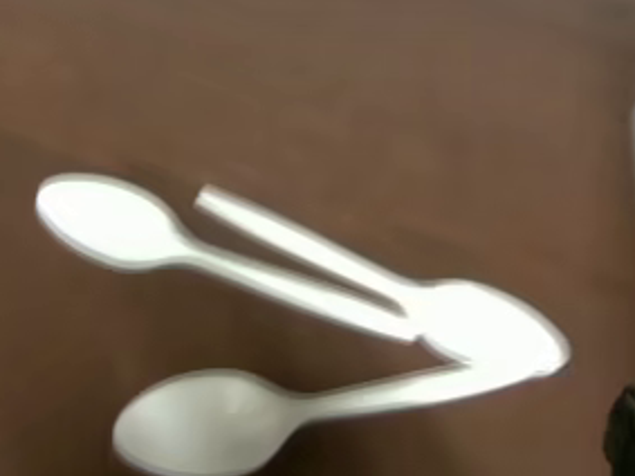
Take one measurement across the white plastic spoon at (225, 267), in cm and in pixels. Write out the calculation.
True span ≈ 16.7 cm
Endpoints: (40, 193), (408, 341)
Apparent span = sqrt((408 - 40)^2 + (341 - 193)^2) = 397 px
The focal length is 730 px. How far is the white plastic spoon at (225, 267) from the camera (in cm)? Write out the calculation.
Distance from the camera = focal length * true span / apparent span = 730 * 16.7 / 397 = 30.7 cm
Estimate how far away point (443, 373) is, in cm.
29.2
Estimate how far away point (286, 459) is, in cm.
26.1
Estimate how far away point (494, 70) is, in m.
0.44
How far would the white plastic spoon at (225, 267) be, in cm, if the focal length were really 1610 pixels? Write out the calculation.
Distance from the camera = focal length * true span / apparent span = 1610 * 16.7 / 397 = 67.7 cm
